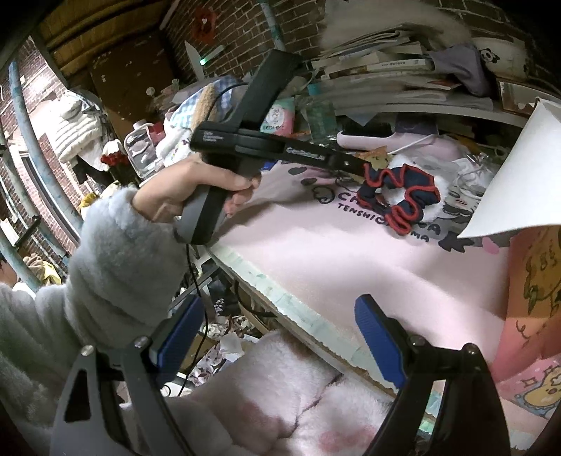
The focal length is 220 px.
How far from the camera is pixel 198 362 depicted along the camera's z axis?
2.418ft

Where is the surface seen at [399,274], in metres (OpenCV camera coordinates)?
(0.093, 0.028, 0.147)

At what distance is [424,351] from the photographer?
63 mm

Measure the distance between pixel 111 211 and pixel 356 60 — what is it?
45.0cm

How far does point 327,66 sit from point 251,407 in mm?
649

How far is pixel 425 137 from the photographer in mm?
221

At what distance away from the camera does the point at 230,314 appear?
3.111ft

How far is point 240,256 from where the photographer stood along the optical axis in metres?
0.22

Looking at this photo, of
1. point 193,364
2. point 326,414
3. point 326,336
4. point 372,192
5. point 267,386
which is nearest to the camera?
point 326,336

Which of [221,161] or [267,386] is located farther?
[267,386]

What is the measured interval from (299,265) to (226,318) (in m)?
0.88

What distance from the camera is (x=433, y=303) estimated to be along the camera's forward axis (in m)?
0.12

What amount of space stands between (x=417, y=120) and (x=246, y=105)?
289 mm

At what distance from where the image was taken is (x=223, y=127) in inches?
5.84

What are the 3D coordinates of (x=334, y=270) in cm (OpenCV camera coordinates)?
(4.4, 2.7, 17.1)

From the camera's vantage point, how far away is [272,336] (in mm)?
338

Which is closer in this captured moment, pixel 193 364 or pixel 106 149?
pixel 193 364

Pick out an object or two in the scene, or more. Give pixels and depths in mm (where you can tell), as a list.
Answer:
- scrunchie (403, 196): 153 mm
- container (533, 281)
- fluffy sleeve (119, 260)
